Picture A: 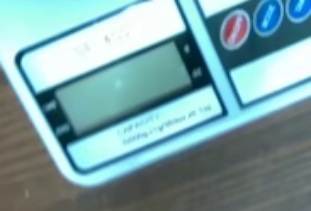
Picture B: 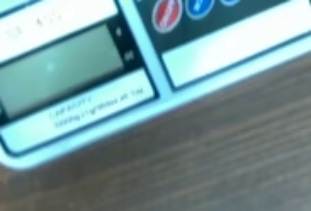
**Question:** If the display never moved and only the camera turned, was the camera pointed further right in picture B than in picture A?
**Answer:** Yes.

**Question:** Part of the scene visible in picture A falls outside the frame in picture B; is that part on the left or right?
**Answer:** Left.

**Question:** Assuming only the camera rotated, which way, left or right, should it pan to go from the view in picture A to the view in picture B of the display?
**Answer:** Right.

